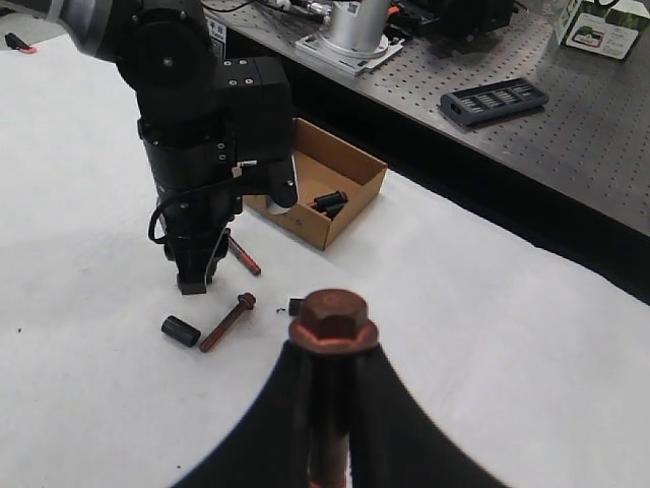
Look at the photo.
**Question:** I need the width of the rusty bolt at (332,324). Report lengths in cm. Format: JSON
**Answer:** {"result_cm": 1.7}

